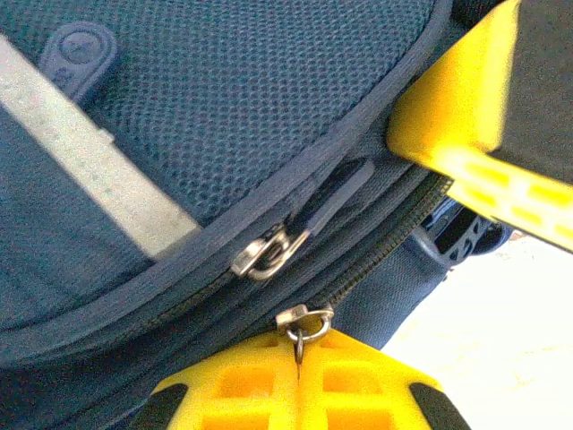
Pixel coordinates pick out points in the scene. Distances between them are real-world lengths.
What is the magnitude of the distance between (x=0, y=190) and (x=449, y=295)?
0.215 meters

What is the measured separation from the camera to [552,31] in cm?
6.5

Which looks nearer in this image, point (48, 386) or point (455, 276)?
point (48, 386)

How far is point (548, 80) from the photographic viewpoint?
2.54 inches

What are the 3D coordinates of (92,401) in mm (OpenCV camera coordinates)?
(-42, 40, 74)

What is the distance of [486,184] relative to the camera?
0.079 metres

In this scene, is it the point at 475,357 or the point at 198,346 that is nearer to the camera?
the point at 198,346

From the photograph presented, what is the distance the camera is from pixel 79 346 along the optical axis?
6.5 cm

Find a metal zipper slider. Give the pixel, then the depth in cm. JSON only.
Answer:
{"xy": [304, 319], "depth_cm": 7.8}

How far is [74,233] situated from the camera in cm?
6.9

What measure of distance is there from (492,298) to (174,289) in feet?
0.704

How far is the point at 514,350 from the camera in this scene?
213 mm

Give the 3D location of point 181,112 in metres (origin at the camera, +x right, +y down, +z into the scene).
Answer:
(-0.025, -0.023, 0.079)

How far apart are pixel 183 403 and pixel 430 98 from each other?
82 millimetres

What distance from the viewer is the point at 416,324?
201 mm

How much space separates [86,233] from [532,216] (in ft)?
0.320

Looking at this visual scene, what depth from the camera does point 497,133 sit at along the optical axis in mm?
68
